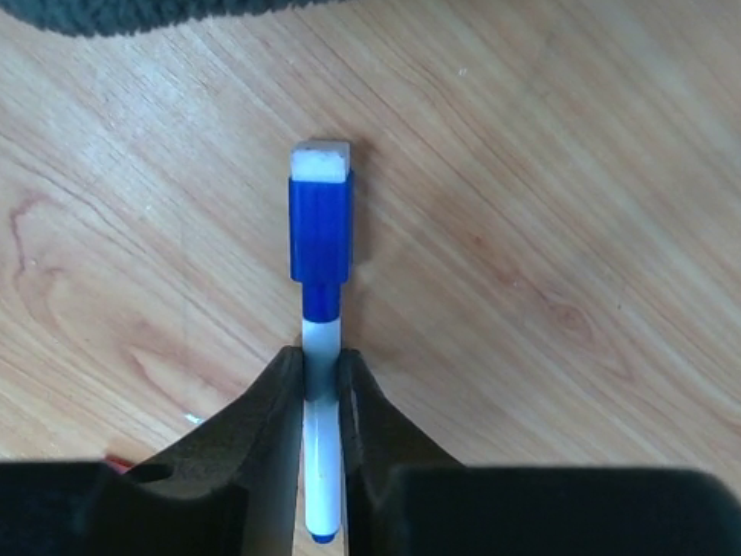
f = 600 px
Q1. How far are the gripper fingertips from the thin white marker barrel near 313,330? [centimetres]
A1. 1.5cm

Q2. I need the approach-axis distance from the fingertips to the short blue plastic cap near 323,229. [centimetres]
A2. 0.8cm

